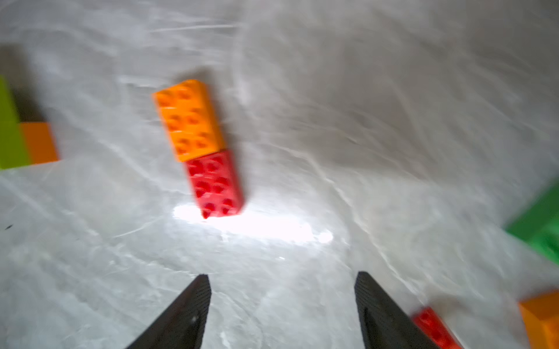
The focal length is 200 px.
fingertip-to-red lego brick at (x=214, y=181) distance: 8.6 centimeters.
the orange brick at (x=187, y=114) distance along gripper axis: 7.8 centimeters.
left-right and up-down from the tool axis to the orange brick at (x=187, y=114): Left by 6.5 centimeters; up by 6.1 centimeters.
